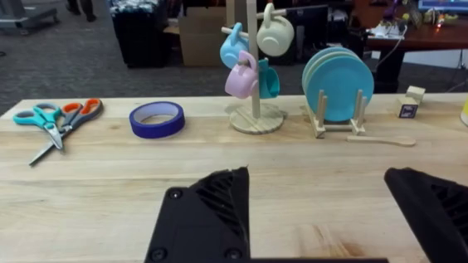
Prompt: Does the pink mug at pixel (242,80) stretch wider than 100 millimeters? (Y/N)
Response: N

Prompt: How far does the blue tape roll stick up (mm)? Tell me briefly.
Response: I'd say 25 millimeters.

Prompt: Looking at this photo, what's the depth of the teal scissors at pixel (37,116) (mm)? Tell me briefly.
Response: Depth: 577 millimeters.

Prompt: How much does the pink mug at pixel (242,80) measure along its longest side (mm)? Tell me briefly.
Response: Best guess, 68 millimeters.

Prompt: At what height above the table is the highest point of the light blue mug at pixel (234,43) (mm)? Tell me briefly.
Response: Its top is 166 millimeters up.

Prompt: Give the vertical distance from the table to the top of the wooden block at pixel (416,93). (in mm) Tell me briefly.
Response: It reaches 31 millimeters.

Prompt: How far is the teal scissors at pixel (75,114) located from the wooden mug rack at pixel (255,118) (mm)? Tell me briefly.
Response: Roughly 350 millimeters in a straight line.

